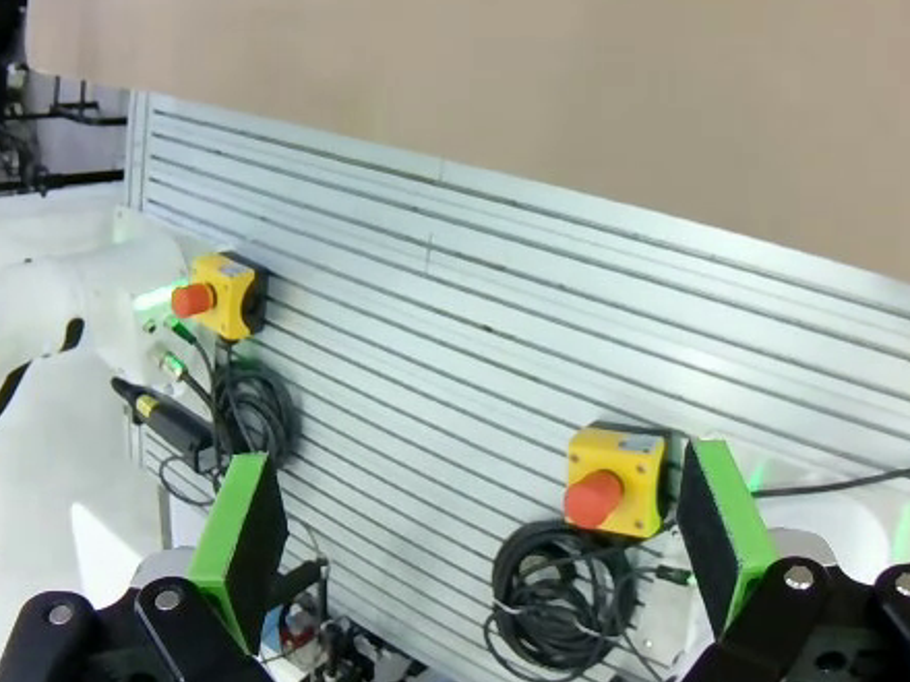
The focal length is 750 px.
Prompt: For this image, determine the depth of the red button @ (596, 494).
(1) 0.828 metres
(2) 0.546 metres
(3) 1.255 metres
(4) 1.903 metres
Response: (2)

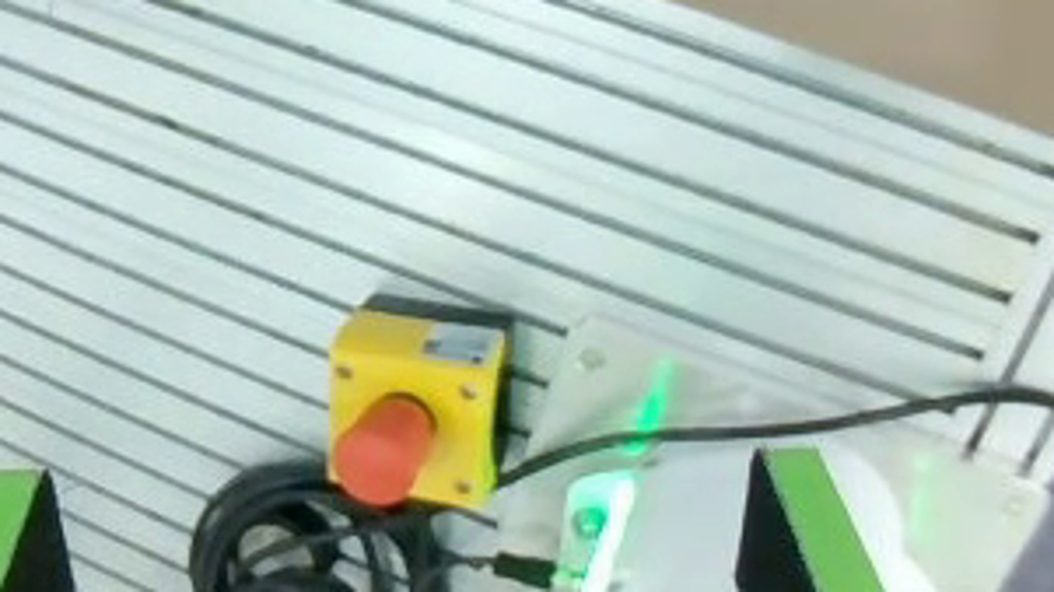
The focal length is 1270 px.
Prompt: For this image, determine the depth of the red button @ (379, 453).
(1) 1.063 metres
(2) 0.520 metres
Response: (2)

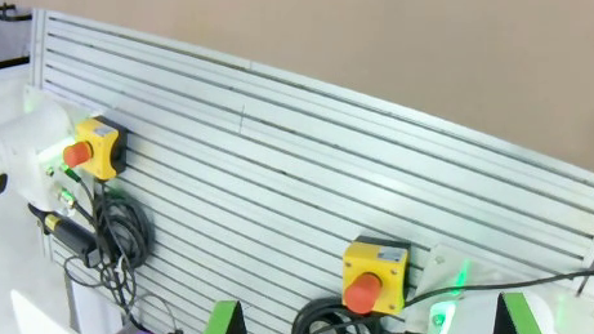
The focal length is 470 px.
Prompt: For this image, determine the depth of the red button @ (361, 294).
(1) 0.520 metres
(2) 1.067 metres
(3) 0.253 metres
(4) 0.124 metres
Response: (1)

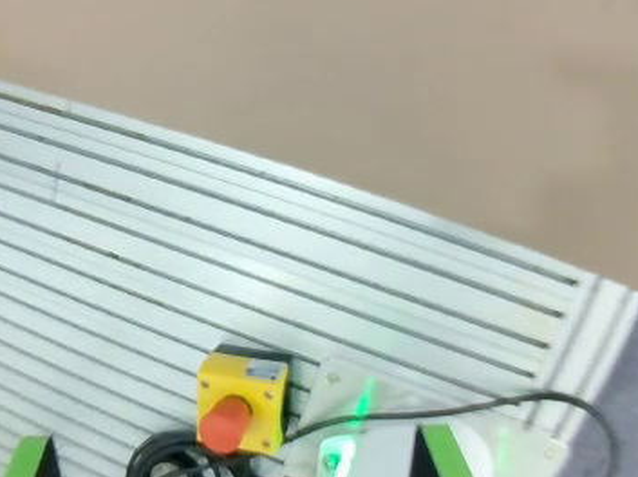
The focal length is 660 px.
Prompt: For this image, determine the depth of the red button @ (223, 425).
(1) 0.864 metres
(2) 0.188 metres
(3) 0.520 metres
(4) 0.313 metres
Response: (3)

